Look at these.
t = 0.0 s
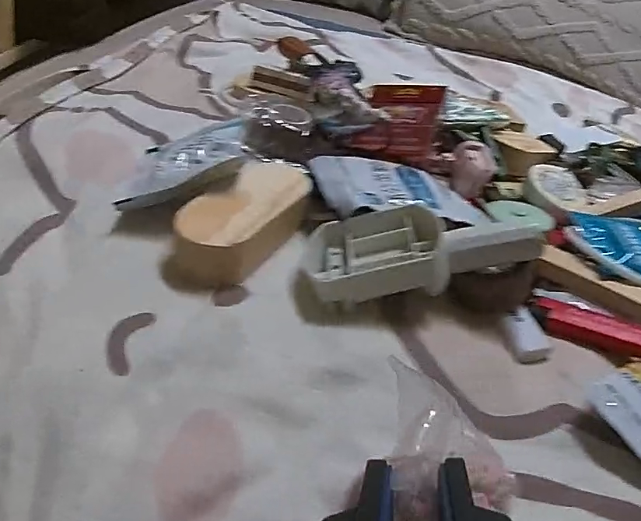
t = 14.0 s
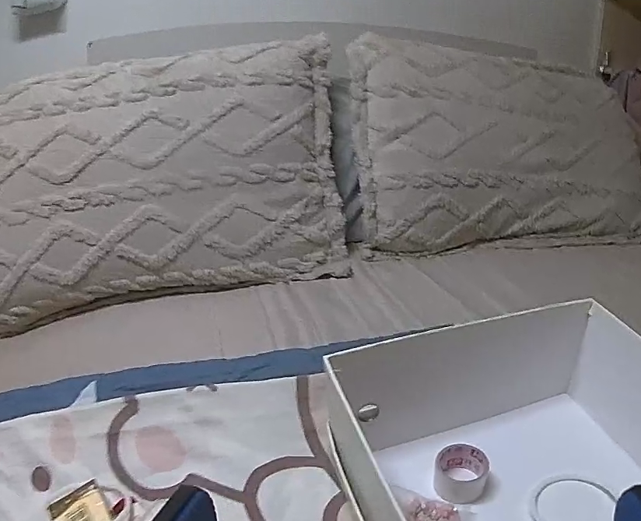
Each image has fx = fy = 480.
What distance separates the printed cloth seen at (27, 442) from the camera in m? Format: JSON {"estimate_m": 0.377}
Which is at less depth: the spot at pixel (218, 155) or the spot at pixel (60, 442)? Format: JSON {"estimate": "spot at pixel (60, 442)"}
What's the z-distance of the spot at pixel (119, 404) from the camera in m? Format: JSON {"estimate_m": 0.404}
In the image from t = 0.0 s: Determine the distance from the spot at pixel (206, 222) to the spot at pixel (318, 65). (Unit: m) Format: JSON {"estimate_m": 0.183}
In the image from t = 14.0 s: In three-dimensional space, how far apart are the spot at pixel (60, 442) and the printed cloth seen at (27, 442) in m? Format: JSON {"estimate_m": 0.042}
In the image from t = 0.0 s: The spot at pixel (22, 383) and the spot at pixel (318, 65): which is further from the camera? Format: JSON {"estimate": "spot at pixel (318, 65)"}
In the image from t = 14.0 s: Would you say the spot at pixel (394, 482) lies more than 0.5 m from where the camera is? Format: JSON {"estimate": false}
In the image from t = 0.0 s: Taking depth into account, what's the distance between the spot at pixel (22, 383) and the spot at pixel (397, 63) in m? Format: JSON {"estimate_m": 0.523}
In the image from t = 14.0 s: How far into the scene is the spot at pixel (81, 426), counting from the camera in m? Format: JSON {"estimate_m": 0.392}
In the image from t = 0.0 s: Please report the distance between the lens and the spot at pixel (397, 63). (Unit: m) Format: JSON {"estimate_m": 0.545}
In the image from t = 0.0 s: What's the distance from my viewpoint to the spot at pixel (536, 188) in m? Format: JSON {"estimate_m": 0.311}
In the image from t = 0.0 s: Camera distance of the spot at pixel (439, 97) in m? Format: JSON {"estimate_m": 0.323}
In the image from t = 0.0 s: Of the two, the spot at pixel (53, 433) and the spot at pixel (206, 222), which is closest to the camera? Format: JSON {"estimate": "spot at pixel (53, 433)"}
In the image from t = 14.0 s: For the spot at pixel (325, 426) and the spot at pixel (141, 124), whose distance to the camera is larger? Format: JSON {"estimate": "spot at pixel (141, 124)"}
